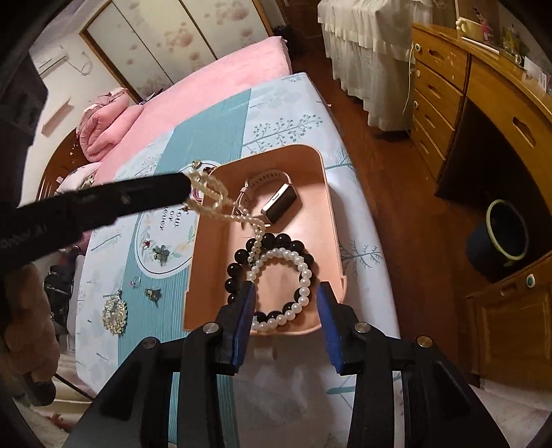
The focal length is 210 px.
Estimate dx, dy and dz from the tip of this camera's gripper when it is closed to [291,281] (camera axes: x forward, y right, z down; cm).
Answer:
(5.5, 0.4, 0.3)

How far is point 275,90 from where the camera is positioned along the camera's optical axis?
14.43 inches

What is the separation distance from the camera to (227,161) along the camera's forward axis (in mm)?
300

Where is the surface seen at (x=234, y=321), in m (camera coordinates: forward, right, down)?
(0.083, -0.022, 0.036)

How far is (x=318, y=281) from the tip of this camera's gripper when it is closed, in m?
0.058

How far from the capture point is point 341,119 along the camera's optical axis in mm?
1212

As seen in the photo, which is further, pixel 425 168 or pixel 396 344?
pixel 425 168

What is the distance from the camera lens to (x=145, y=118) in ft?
4.036

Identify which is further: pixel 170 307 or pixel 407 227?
pixel 407 227

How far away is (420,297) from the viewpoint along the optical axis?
2.228 ft

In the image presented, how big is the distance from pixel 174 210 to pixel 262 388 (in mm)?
270

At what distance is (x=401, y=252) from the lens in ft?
2.551

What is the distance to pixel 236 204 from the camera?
22.2 cm

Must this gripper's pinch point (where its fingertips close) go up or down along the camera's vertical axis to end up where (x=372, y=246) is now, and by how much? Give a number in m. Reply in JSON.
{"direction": "up", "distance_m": 0.028}

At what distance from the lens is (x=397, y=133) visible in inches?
40.57

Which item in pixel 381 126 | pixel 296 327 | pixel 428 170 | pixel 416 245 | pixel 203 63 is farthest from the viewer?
pixel 203 63

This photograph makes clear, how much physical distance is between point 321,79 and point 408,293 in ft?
6.208

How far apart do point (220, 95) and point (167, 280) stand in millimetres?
888

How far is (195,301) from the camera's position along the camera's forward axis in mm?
168

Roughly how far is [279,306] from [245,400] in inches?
3.96

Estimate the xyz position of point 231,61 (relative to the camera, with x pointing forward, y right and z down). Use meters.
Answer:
(1.103, -0.393, -1.276)

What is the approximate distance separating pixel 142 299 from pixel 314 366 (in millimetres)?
246

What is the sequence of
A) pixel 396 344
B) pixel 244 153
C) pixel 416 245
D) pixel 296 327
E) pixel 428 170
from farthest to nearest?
pixel 428 170, pixel 416 245, pixel 244 153, pixel 296 327, pixel 396 344

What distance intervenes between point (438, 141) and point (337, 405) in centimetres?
93.7

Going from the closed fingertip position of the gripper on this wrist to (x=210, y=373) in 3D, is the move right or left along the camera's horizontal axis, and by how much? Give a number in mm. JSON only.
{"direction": "left", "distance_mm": 26}

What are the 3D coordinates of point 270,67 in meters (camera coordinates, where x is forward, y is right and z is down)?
(0.765, -0.072, -0.813)
